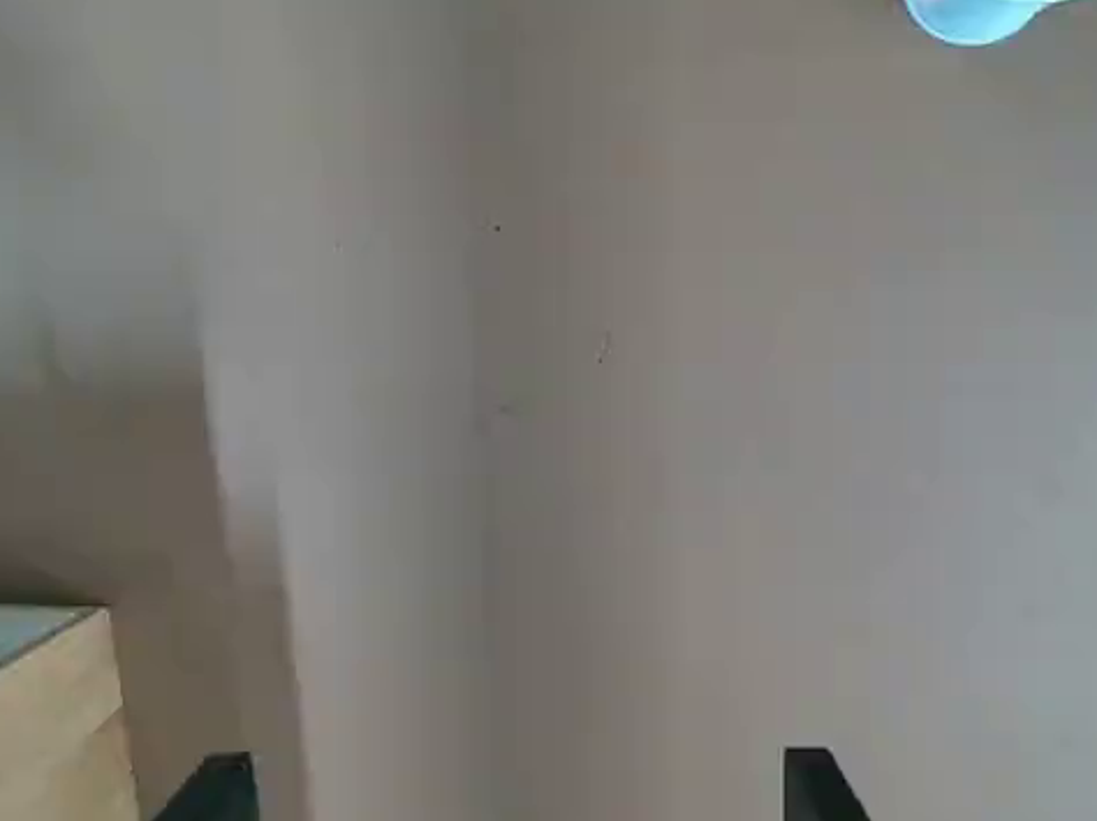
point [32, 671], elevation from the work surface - 3 inches
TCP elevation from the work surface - 16 inches
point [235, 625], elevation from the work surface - 0 inches
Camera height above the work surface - 22 inches
